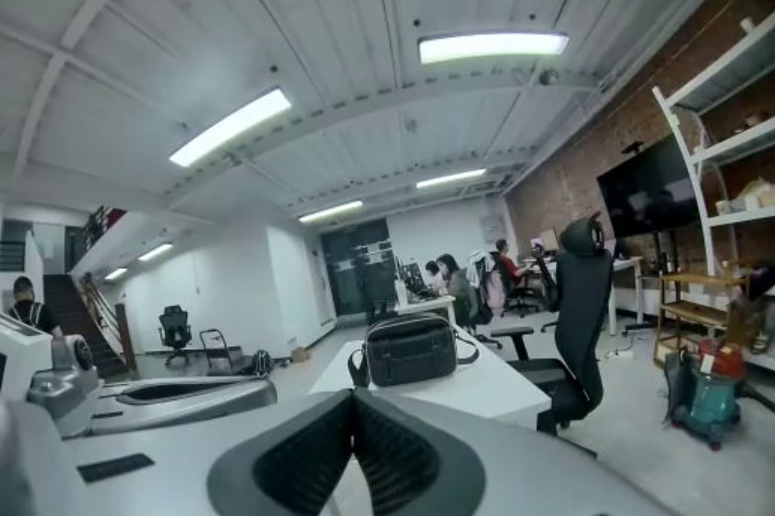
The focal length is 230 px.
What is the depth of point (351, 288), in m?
5.192
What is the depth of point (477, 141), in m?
2.959
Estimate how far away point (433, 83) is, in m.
1.741
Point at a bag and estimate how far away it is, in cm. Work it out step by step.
Pixel: (412, 348)
Endpoints: (406, 316), (417, 381)
Apparent span = √((417 − 406)² + (381 − 316)²) = 66 px
Actual span ≈ 18.3 cm
Distance from the camera = focal length × actual span ÷ apparent span = 230 × 18.3 ÷ 66 = 63.8 cm
